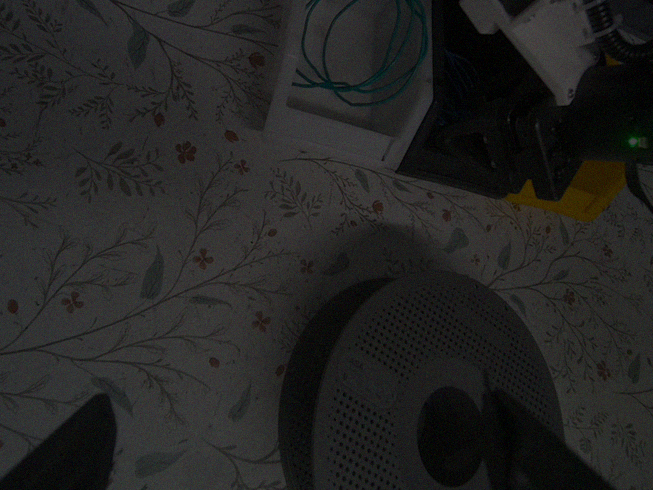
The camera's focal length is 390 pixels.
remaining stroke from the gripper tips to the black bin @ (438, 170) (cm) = 25.9
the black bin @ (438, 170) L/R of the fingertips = right
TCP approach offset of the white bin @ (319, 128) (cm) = 23.3
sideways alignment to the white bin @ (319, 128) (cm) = right by 2.1
